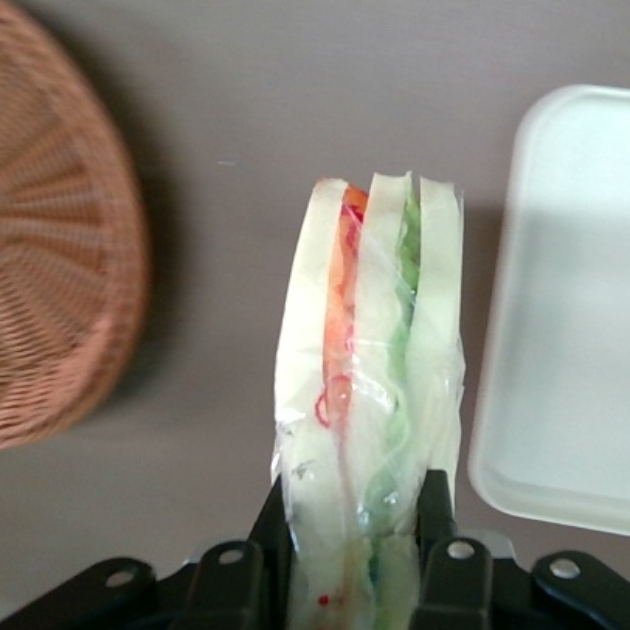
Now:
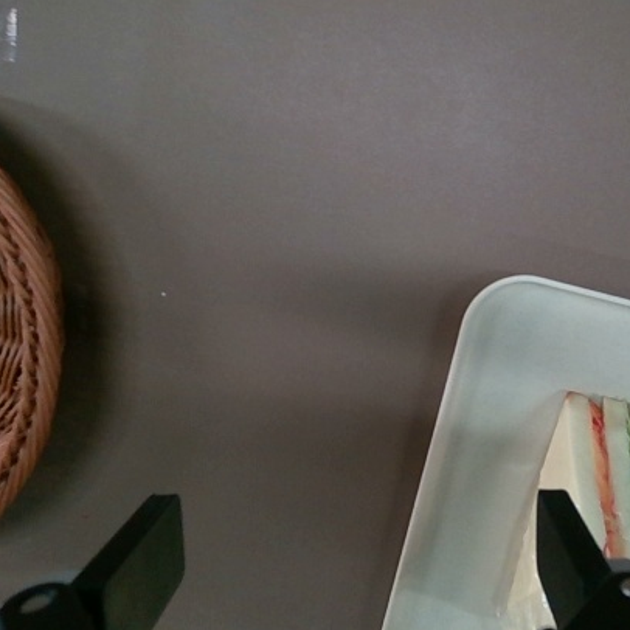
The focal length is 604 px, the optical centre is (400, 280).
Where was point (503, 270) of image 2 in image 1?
[562, 83]
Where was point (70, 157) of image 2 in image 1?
[118, 39]
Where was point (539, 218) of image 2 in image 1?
[589, 25]
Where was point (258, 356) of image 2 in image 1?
hidden
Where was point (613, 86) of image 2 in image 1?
out of view
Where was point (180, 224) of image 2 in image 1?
[233, 89]
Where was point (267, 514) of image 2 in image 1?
hidden
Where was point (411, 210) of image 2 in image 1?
[458, 38]
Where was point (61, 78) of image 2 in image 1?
out of view
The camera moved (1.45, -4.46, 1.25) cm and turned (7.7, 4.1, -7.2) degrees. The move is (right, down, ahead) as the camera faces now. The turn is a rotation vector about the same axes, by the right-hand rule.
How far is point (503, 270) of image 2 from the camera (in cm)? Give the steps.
In image 1: (562, 83)
Lens distortion: small
Corrected for the turn = (562, 83) rotated by (-7.7, -4.1, 7.2) degrees = (529, 190)
Disparity in y = 190 - 270 = -80 px
Pixels from centre = 190 - 280 = -90 px
Depth = (focal length * move down - pixels from centre * move ahead) / disparity = (604 * (-4.46) - (-90) * 1.25) / (-80) = (-2693.84 - (-112.5)) / (-80) = -2581.34 / (-80) = 32.3 cm
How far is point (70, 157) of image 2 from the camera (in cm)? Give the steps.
In image 1: (118, 39)
Lens distortion: small
Corrected for the turn = (118, 39) rotated by (-7.7, -4.1, 7.2) degrees = (106, 87)
Disparity in y = 87 - 157 = -70 px
Pixels from centre = 87 - 280 = -193 px
Depth = (focal length * move down - pixels from centre * move ahead) / disparity = (604 * (-4.46) - (-193) * 1.25) / (-70) = (-2693.84 - (-241.25)) / (-70) = -2452.59 / (-70) = 35.0 cm
